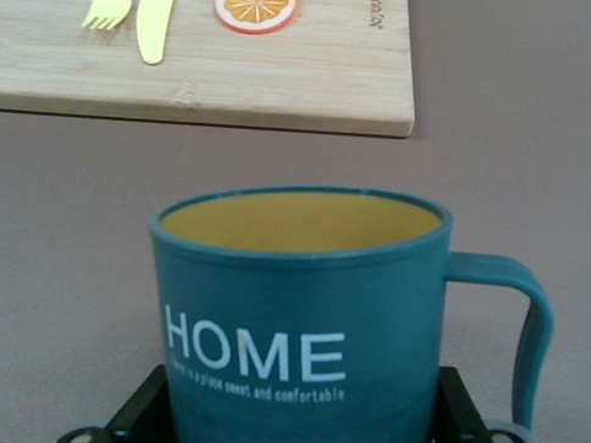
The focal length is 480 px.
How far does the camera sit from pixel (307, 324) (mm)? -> approx. 102 mm
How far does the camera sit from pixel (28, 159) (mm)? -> approx. 299 mm
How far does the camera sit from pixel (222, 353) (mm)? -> approx. 109 mm
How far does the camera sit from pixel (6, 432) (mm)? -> approx. 221 mm
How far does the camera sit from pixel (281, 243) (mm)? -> approx. 159 mm
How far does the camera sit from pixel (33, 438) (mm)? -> approx. 219 mm
